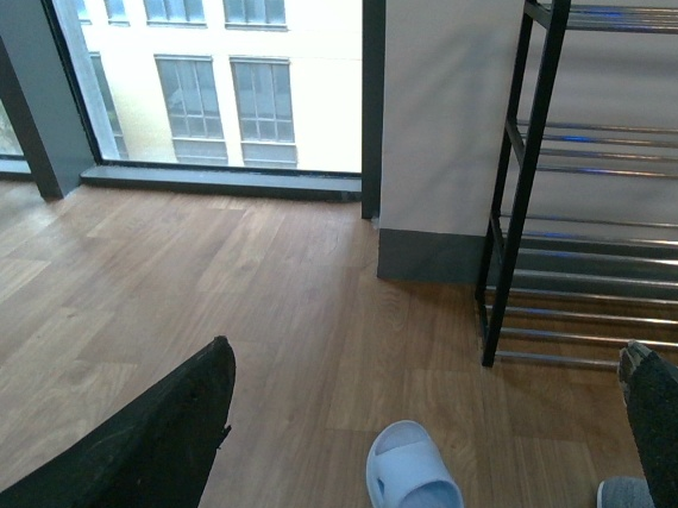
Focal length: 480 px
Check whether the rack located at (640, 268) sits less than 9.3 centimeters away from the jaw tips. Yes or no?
Yes.
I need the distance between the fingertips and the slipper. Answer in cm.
5.2 centimeters.
